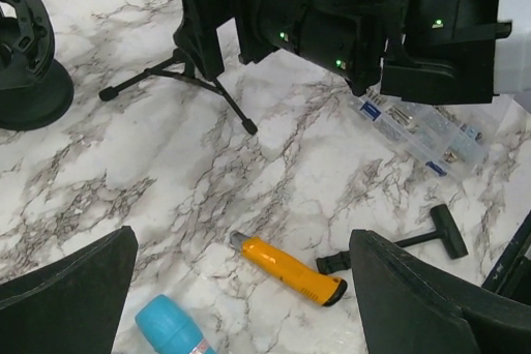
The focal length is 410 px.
Given the gripper's current pointing direction, how far ahead of the fingertips is the orange utility knife seen at (x=325, y=289) (cm)?
roughly 12.2 centimetres
Given the gripper's current pointing direction, how far ahead of the fingertips is the blue microphone seen at (x=171, y=330) (cm)?
roughly 6.0 centimetres
Given the gripper's current pointing direction, how far ahead of the fingertips is the black tripod stand seen at (x=192, y=53) (cm)?
roughly 27.6 centimetres
